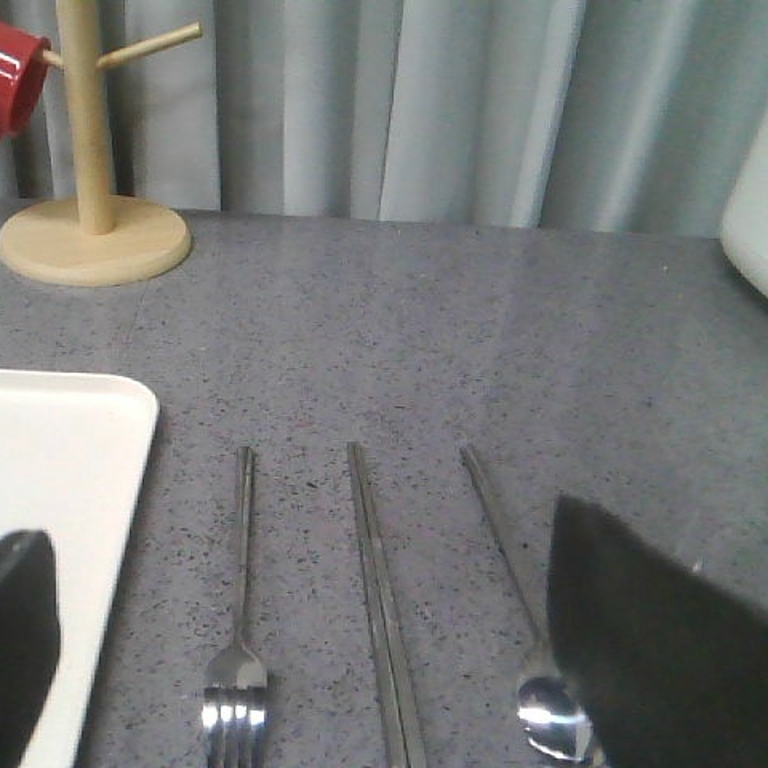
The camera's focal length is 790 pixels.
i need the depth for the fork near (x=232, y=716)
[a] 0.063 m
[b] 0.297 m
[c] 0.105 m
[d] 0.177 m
b
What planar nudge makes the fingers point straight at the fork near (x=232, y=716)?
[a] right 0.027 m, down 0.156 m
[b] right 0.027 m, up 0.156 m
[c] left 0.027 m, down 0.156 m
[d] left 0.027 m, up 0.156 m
c
